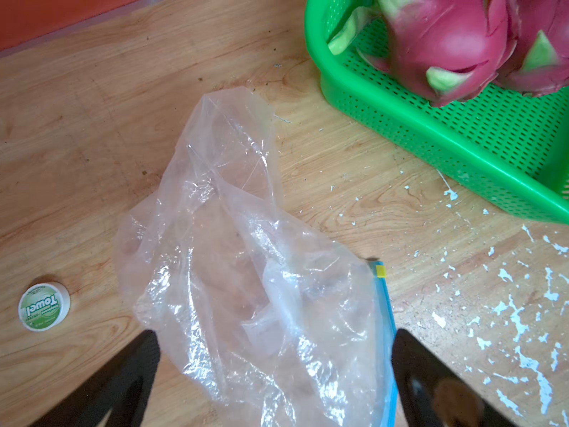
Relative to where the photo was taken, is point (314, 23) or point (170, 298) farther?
point (170, 298)

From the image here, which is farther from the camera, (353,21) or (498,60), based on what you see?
(353,21)

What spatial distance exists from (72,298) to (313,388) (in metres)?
0.281

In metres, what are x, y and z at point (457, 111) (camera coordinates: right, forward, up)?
(0.220, 0.314, 0.123)

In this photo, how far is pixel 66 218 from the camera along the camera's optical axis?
10.23 inches

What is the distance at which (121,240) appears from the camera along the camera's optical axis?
0.865ft

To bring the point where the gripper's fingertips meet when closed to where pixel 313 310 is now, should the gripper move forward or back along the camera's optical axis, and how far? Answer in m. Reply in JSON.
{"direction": "forward", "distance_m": 0.181}

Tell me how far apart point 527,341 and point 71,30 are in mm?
650

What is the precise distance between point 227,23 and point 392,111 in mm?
240

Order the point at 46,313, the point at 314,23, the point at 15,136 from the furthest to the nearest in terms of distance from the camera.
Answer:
1. the point at 15,136
2. the point at 46,313
3. the point at 314,23

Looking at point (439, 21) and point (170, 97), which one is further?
point (170, 97)

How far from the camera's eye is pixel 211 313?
267 mm

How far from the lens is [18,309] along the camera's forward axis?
238mm

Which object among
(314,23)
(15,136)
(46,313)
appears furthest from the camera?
(15,136)

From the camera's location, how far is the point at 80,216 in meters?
0.261

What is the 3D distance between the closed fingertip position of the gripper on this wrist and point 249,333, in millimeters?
192

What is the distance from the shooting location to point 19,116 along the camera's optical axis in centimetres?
26.4

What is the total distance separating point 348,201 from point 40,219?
35.7 centimetres

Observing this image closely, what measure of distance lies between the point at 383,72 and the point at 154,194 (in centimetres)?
31.1

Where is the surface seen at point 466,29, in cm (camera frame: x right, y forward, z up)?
(16.0, 21.6, 15.3)

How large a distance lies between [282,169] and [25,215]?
29.8cm

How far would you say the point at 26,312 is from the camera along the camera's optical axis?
9.39 inches

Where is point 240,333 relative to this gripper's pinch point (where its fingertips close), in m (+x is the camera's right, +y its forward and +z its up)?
(-0.045, 0.172, -0.077)

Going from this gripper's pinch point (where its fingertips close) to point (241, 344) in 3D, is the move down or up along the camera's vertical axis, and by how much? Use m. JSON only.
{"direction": "down", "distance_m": 0.088}

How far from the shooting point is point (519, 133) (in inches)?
12.58

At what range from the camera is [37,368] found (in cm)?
24.5

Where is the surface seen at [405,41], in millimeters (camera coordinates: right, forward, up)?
(119, 238, 159)
